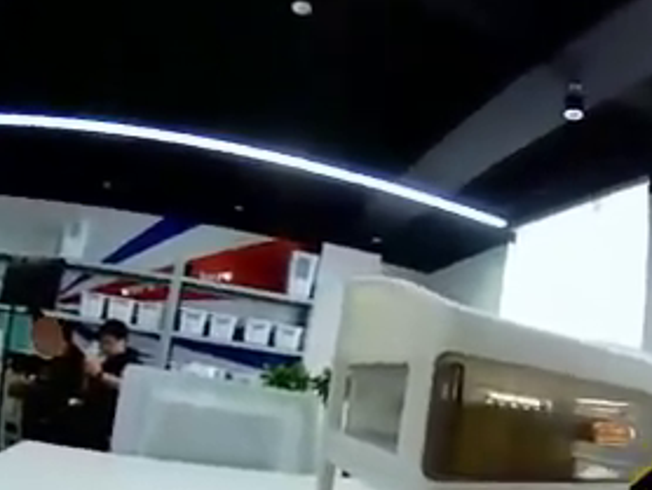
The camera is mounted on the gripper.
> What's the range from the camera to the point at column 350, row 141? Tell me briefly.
Approximately 4.01 metres.
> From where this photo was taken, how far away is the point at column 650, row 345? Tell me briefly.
About 2.40 metres from the camera.
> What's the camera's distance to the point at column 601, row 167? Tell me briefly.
Close to 3.21 metres.
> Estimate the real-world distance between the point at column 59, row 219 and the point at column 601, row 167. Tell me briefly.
My estimate is 5.23 metres.
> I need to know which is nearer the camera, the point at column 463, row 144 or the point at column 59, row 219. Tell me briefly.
The point at column 463, row 144, I think.
